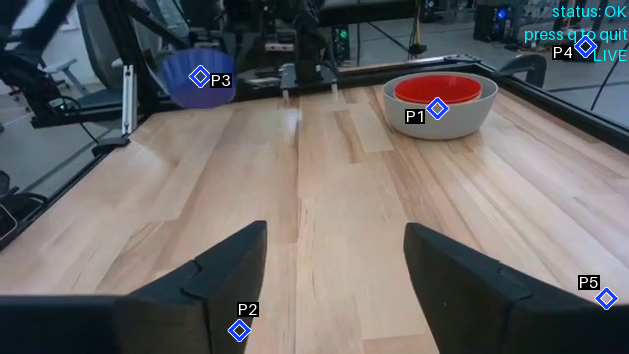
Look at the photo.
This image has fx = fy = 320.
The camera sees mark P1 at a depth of 41.6 centimetres.
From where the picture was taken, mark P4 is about 340.3 centimetres away.
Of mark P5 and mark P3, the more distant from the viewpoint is mark P3.
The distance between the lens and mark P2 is 7.9 centimetres.
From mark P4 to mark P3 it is 447.2 centimetres.
